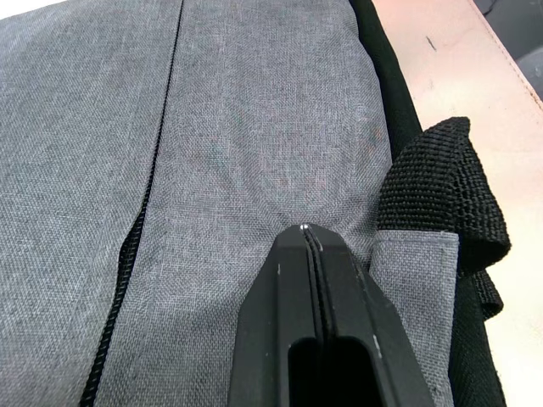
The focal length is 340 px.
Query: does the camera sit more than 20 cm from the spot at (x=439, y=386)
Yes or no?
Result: No.
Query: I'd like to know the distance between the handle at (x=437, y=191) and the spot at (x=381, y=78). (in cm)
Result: ~6.2 cm
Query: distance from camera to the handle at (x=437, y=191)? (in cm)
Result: About 8.6 cm from the camera.
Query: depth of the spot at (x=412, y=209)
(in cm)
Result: Roughly 8.9 cm.
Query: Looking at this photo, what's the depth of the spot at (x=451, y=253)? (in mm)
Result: Depth: 79 mm.
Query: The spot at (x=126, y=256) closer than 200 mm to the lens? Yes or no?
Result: Yes.
